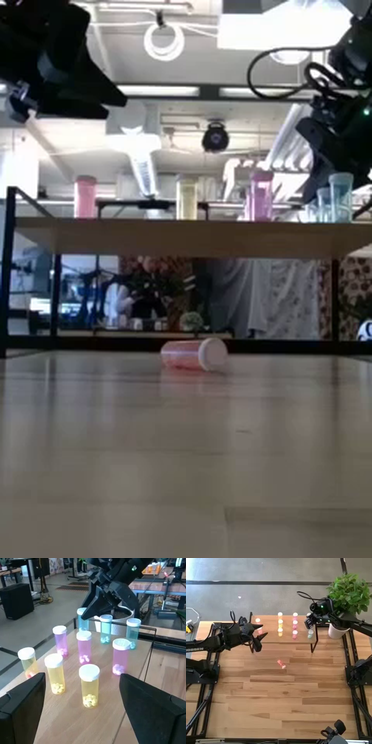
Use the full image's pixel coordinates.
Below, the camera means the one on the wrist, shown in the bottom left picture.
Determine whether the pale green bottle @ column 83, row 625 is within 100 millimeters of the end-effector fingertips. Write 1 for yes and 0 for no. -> 0
